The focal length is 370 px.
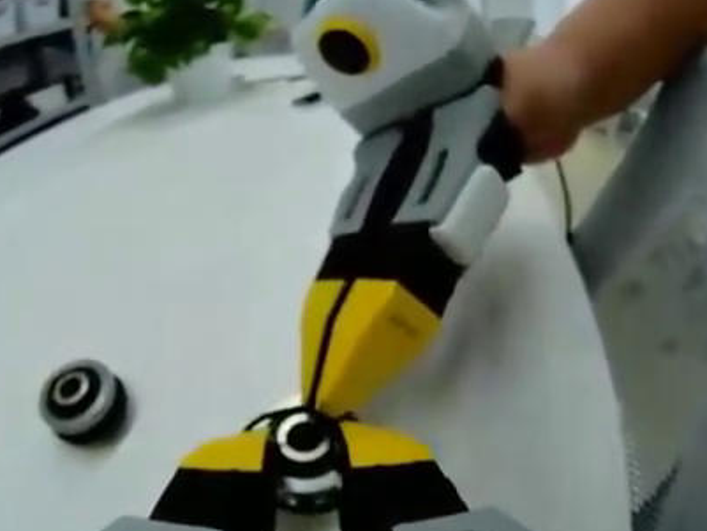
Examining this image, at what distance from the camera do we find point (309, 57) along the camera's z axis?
0.144 meters

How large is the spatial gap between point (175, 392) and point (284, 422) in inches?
2.52

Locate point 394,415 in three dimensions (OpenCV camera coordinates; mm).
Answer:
(18, 63, 149)

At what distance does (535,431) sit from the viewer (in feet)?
0.452

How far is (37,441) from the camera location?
0.382 feet

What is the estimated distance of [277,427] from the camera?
0.405ft

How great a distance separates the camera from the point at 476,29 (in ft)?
0.428

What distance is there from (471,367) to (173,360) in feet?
0.477

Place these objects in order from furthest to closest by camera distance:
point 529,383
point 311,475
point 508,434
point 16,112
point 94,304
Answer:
point 16,112 → point 94,304 → point 529,383 → point 508,434 → point 311,475

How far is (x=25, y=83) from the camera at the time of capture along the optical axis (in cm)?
160.4

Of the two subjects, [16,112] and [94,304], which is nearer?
[94,304]

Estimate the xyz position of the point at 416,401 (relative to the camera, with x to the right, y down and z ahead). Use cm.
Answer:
(2.9, 5.8, 15.4)

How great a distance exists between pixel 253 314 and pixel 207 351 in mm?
34

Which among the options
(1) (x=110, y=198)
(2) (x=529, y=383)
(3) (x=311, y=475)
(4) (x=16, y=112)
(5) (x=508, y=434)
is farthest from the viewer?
(4) (x=16, y=112)

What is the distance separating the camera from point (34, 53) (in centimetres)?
157.8

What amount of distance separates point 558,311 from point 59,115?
9.191 ft

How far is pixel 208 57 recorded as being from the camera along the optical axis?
2.124 ft

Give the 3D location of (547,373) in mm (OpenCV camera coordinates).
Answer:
(97, 52, 162)

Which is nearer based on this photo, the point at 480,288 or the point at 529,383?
the point at 529,383

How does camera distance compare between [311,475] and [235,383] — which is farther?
[235,383]

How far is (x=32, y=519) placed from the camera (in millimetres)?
85

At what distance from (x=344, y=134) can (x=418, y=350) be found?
0.380 meters

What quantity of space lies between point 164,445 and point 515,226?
267 mm
